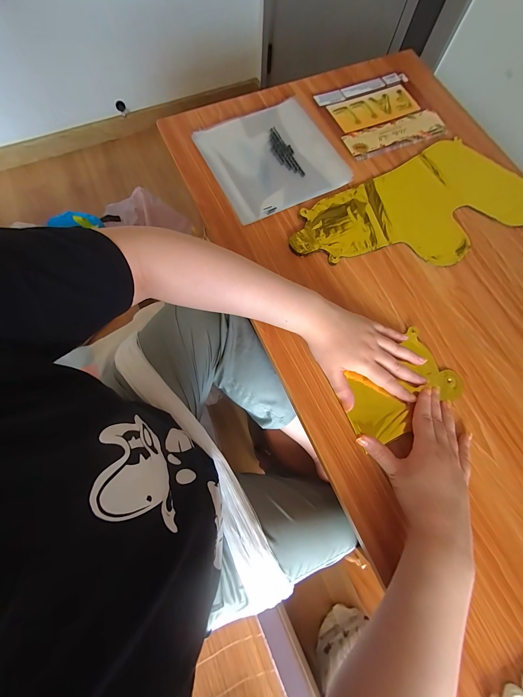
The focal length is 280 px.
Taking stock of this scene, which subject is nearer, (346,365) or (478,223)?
(346,365)

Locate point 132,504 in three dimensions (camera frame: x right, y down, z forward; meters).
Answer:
(-0.115, 0.139, 0.247)

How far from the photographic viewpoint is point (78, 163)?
1403mm

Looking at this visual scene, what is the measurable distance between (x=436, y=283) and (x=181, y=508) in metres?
0.46

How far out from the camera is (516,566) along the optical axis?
1.052 feet

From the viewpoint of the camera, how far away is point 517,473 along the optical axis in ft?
1.13

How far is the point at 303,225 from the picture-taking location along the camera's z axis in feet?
1.43

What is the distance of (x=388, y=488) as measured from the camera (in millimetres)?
327

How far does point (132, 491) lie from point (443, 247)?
528 mm

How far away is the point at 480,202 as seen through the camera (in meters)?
0.46

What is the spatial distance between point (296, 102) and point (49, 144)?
1515 millimetres

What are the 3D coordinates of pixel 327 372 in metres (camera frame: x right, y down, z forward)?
(0.084, 0.031, 0.357)

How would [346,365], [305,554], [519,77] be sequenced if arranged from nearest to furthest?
[346,365] < [305,554] < [519,77]

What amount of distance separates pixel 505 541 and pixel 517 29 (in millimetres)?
1004

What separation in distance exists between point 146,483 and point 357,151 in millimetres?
585

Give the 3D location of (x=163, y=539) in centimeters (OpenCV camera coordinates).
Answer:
(-8.7, 16.9, 24.7)

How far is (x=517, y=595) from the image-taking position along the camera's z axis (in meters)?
0.31

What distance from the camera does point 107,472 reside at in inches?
9.68

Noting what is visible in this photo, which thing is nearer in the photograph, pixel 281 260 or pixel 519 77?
pixel 281 260

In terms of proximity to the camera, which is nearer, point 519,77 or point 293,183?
point 293,183

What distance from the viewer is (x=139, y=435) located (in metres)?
0.30

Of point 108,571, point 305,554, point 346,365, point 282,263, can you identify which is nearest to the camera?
point 108,571
